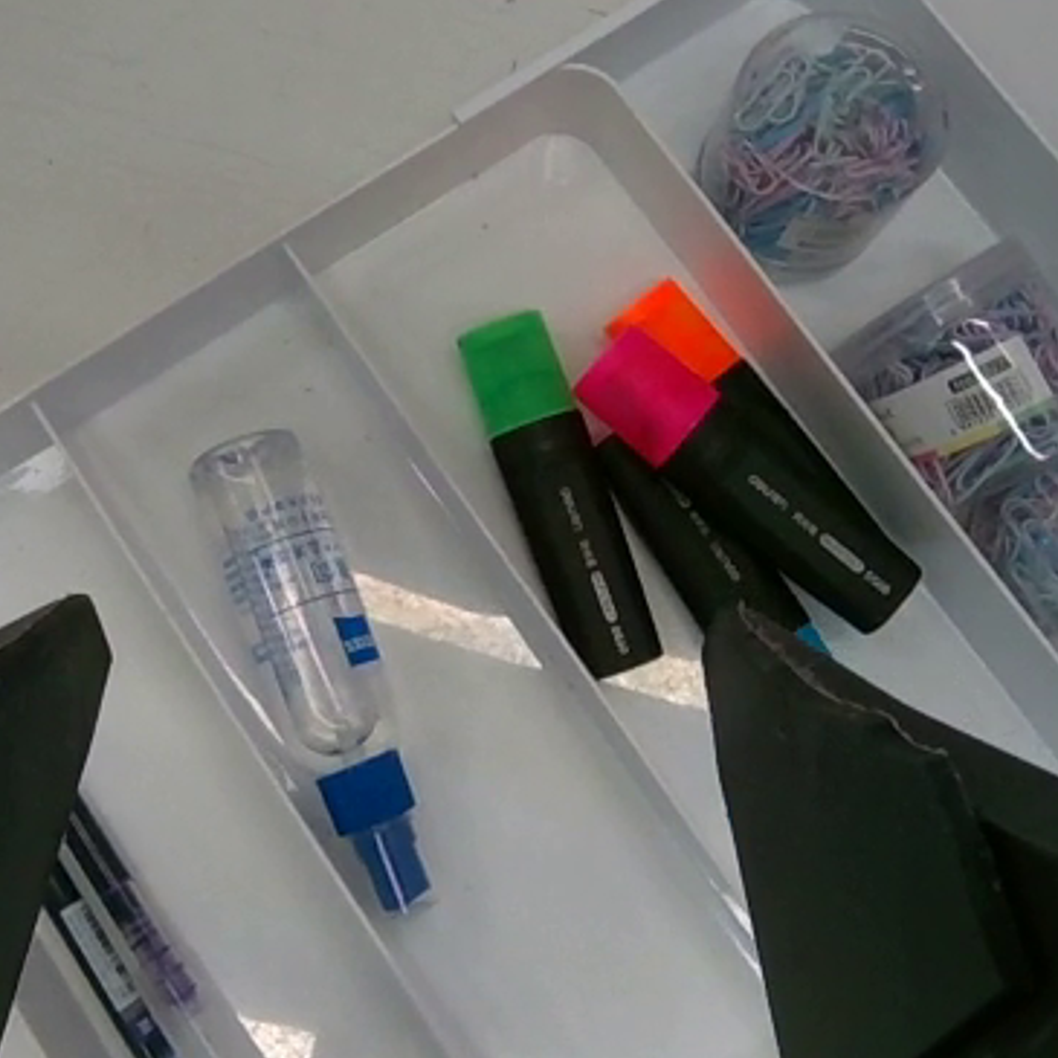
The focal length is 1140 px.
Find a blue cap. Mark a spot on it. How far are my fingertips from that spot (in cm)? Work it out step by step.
Where the fingertips would meet: at (402, 633), depth ≈ 14.9 cm
Blue cap: at (369, 795), depth ≈ 29.0 cm
Ahead = object depth - fingertip depth = 29.0 - 14.9 = 14.1 cm
Right of the fingertips ≈ -1.4 cm
Down from the fingertips ≈ 5.7 cm
Distance = √(ahead² + right² + down²) = √(14.1² + (-1.4)² + 5.7²) = 15.3 cm
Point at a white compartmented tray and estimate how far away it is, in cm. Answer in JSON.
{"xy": [560, 1024], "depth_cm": 30.2}
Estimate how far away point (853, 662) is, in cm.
32.1
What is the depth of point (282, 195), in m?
0.350
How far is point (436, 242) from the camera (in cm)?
34.5
